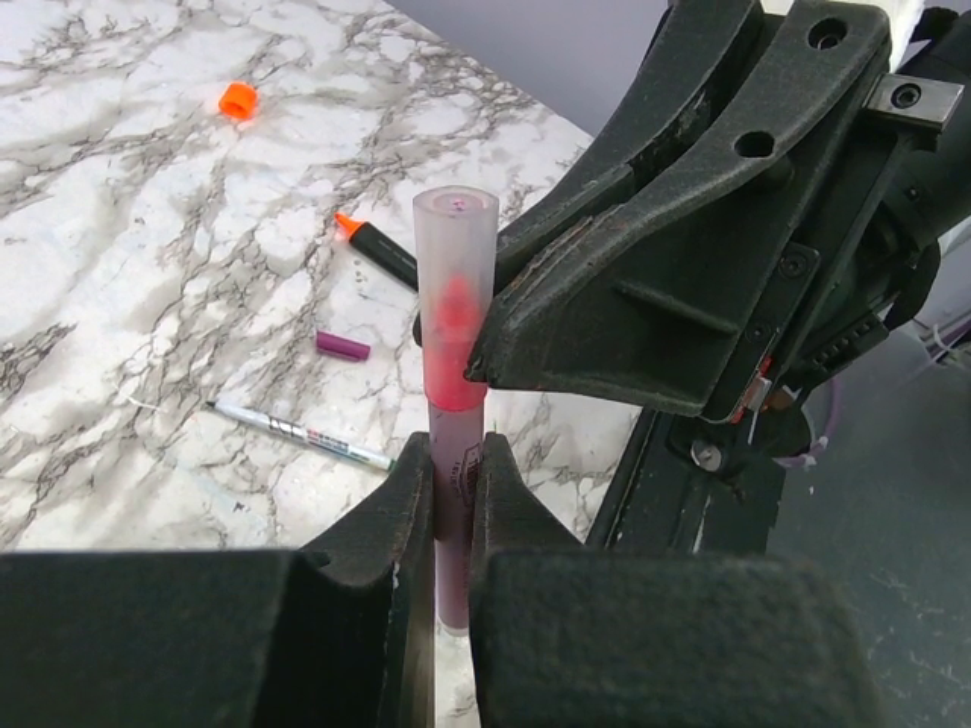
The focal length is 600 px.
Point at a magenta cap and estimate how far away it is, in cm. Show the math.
Location: (331, 345)
Edge pixels: (316, 339), (368, 356)
Span in pixels = √((368 − 316)² + (356 − 339)²) = 55 px
Real span ≈ 4.0 cm
Distance from the camera = focal length × real span ÷ span in pixels = 600 × 4.0 ÷ 55 = 43.6 cm
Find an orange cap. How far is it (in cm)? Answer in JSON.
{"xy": [237, 102], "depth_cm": 53.9}
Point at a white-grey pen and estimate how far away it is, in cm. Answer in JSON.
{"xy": [251, 417], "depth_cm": 39.6}
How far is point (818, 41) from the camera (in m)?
0.135
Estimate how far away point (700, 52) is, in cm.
14.6
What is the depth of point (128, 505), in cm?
35.1
